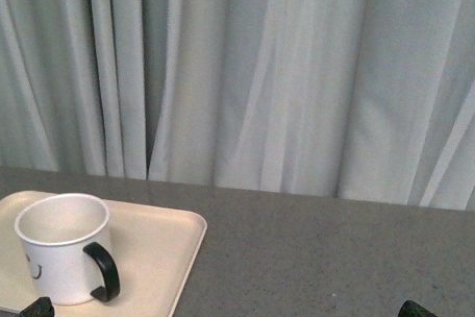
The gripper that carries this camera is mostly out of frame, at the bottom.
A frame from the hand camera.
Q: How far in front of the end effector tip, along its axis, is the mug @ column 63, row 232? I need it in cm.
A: 33.2 cm in the pointing direction.
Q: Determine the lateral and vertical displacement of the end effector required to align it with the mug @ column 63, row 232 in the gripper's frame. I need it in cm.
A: Go 15.9 cm to the left and 18.4 cm down.
